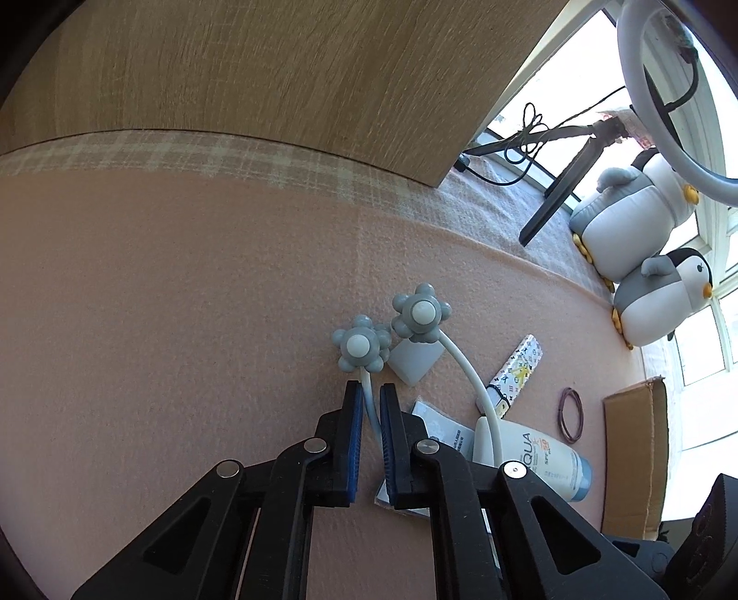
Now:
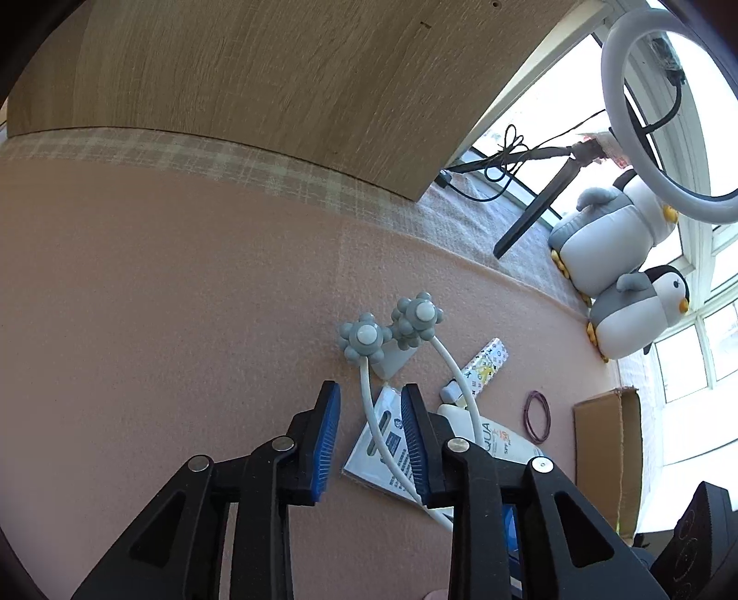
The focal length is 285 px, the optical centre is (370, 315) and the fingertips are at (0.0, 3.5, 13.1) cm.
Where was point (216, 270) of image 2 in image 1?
[215, 279]
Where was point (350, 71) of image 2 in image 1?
[355, 47]
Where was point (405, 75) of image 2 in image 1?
[417, 49]
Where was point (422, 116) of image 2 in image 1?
[438, 93]
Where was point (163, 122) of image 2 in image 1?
[151, 120]
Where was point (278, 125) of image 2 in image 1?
[278, 112]
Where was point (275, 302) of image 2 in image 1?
[288, 313]
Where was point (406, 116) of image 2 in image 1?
[420, 94]
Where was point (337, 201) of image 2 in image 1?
[350, 191]
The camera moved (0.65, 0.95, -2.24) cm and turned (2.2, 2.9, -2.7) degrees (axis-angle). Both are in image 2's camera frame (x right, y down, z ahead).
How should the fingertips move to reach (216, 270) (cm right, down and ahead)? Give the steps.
Match in image 1: (215, 279)
Lens distortion: too large to triangulate
Depth by eye ≈ 14.5 cm
Right of the camera ≈ -8.9 cm
Down from the camera ≈ -2.5 cm
From the fingertips = (right, down, depth) - fingertips = (-8.9, -2.5, 14.5) - (0.0, 3.5, 13.1) = (-8.9, -6.0, 1.4) cm
If I closed now, would that point be between the fingertips? no
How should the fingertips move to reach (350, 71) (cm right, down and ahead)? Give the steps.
Match in image 1: (355, 47)
Lens distortion: too large to triangulate
Depth by eye ≈ 15.0 cm
Right of the camera ≈ -1.4 cm
Down from the camera ≈ -17.7 cm
From the fingertips = (right, down, depth) - fingertips = (-1.4, -17.7, 15.0) - (0.0, 3.5, 13.1) = (-1.4, -21.2, 1.9) cm
If I closed now, would that point be between the fingertips? no
